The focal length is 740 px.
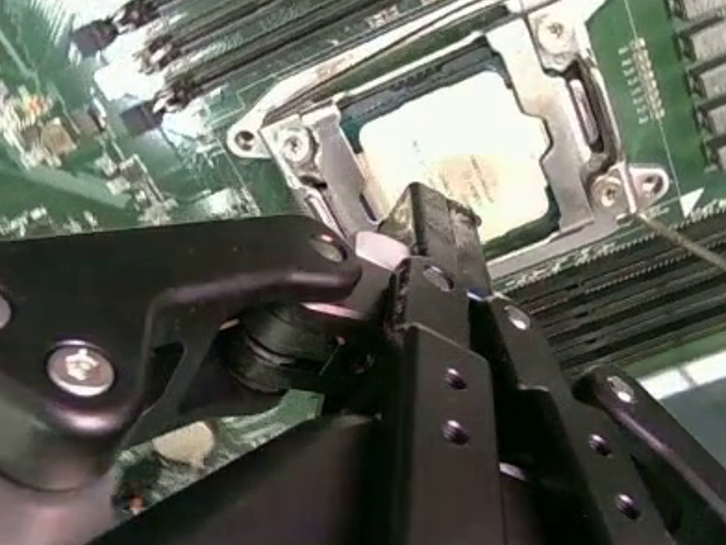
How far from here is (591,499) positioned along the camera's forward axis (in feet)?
0.272

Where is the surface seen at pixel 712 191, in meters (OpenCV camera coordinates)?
(0.097, -0.022, 0.200)

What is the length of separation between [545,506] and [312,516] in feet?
0.109

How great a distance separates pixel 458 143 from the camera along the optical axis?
0.609 ft

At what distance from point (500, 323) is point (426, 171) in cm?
7.3

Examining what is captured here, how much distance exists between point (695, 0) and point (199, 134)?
12.7 centimetres

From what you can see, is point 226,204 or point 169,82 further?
point 226,204

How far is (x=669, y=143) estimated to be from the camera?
19.3cm

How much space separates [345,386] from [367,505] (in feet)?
0.129

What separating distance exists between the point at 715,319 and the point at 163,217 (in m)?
0.166

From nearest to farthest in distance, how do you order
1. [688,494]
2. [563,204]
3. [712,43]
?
[688,494], [712,43], [563,204]

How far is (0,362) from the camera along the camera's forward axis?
0.066m

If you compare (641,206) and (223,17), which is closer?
(223,17)

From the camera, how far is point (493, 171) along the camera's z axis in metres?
0.189

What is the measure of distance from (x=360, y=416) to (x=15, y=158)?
151 mm

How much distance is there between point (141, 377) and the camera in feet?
0.242

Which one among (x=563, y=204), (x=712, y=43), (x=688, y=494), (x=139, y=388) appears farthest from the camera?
(x=563, y=204)

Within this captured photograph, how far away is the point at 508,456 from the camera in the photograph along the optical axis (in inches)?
4.08

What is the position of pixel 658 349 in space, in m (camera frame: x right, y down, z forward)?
(0.091, 0.024, 0.224)

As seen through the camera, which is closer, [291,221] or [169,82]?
[291,221]

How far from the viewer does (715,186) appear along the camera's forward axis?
199 mm

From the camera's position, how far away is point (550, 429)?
9.6cm

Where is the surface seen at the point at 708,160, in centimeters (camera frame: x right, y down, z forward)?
(9.3, -3.0, 19.5)
